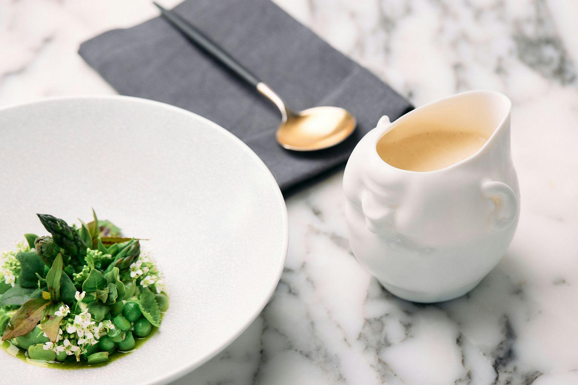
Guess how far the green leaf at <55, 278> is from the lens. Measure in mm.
Its depth is about 526 mm.
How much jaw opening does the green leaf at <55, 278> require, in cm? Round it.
Close to 1 cm.
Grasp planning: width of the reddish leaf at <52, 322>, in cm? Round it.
Close to 1 cm.
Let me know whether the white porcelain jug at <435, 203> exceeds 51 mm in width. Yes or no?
yes
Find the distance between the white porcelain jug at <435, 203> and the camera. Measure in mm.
About 494 mm from the camera.
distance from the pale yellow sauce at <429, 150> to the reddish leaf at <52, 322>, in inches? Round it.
About 10 in apart.
